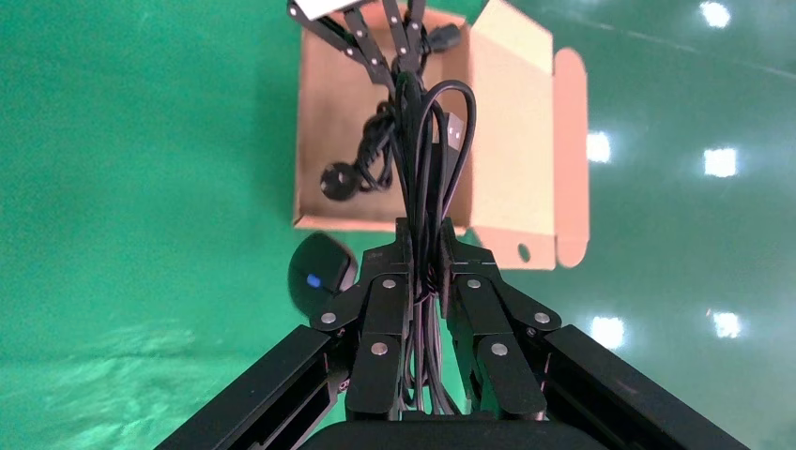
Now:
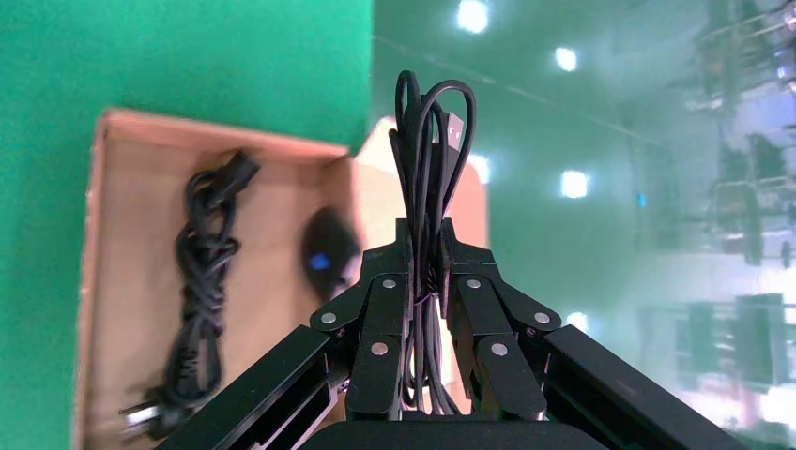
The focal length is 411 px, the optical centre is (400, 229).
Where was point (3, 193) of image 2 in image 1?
[243, 55]
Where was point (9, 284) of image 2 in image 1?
[246, 110]
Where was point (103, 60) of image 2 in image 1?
out of view
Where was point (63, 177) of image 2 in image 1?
[272, 47]
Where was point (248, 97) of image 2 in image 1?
out of view
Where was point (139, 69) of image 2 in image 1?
out of view
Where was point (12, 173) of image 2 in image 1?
[247, 43]
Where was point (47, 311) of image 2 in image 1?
[265, 129]
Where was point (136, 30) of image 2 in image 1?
out of view
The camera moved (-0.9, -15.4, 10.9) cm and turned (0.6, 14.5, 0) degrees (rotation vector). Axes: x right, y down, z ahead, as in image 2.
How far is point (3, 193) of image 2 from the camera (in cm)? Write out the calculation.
Same point in image 1: (243, 55)
Lens distortion: small
Corrected for the turn = (243, 55) rotated by (-0.6, -14.5, 0) degrees = (109, 35)
Parallax in y = 35 - 193 = -158 px
Pixels from centre = 35 - 229 = -194 px
Depth = (focal length · move down - pixels from centre · move ahead) / parallax = (411 · (-15.4) - (-194) · 10.9) / (-158) = (-6329.4 - (-2114.6)) / (-158) = -4214.8 / (-158) = 26.7 cm
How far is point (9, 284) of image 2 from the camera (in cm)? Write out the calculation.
Same point in image 1: (246, 110)
Lens distortion: small
Corrected for the turn = (246, 110) rotated by (-0.6, -14.5, 0) degrees = (113, 98)
Parallax in y = 98 - 284 = -186 px
Pixels from centre = 98 - 229 = -131 px
Depth = (focal length · move down - pixels from centre · move ahead) / parallax = (411 · (-15.4) - (-131) · 10.9) / (-186) = (-6329.4 - (-1427.9)) / (-186) = -4901.5 / (-186) = 26.4 cm
